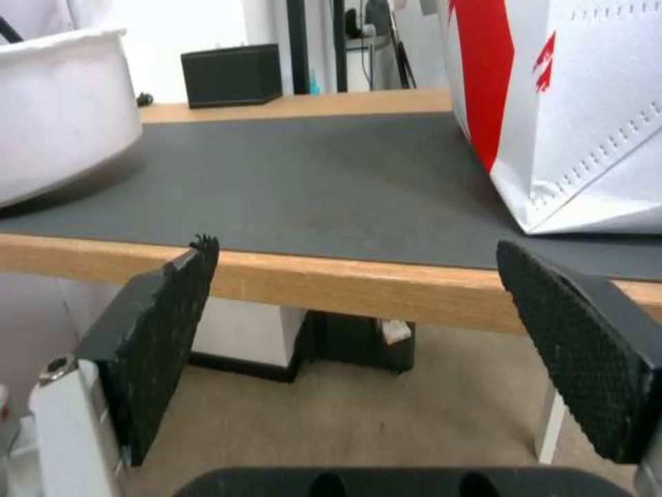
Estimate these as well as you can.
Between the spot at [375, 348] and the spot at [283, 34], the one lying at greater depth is the spot at [375, 348].
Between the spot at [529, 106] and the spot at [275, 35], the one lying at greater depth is the spot at [275, 35].
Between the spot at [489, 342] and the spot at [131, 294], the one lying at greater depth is the spot at [489, 342].
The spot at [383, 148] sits 426 millimetres from the camera.
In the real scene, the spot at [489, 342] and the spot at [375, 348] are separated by 446 millimetres, point to point.
